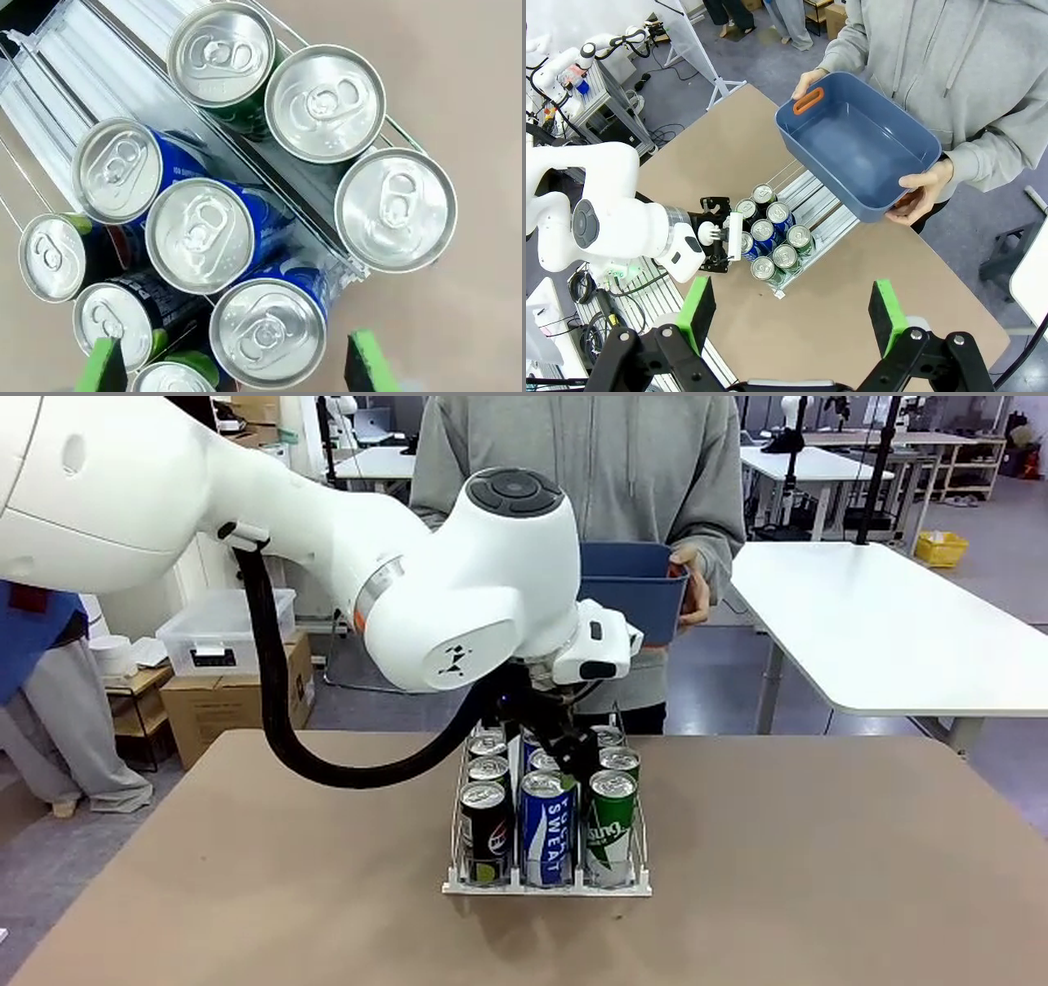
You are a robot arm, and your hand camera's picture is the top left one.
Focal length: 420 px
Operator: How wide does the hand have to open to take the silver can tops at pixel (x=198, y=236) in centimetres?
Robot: Around 5.1 cm
